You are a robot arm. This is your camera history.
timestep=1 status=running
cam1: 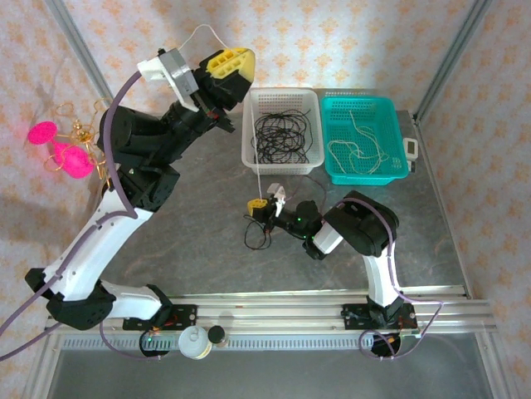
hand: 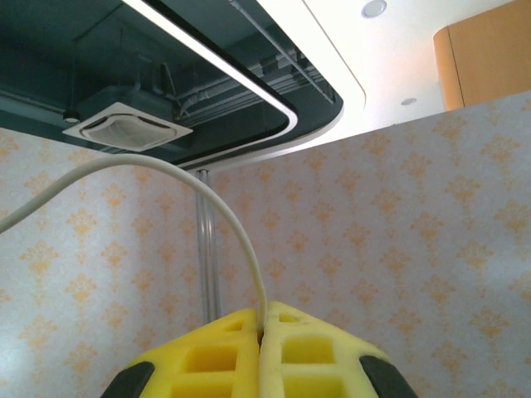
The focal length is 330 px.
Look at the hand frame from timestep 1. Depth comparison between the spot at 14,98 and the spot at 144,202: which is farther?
The spot at 14,98
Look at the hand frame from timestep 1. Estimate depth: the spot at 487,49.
Around 6.4 feet
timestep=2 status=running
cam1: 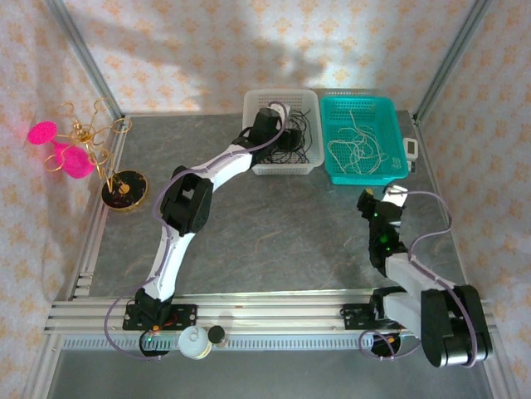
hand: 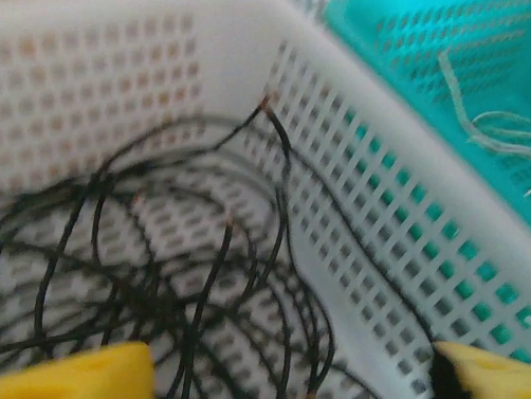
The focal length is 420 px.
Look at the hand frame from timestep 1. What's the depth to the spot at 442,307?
Around 2.1 feet
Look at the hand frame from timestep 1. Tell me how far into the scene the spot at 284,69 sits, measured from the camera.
Around 9.7 feet
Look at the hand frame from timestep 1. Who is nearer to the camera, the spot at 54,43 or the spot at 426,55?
The spot at 426,55
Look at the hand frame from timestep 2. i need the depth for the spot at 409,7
Around 0.9 feet
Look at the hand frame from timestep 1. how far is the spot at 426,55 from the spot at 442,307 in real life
Around 7.6 feet
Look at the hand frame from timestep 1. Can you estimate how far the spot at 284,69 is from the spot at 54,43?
Around 6.9 feet
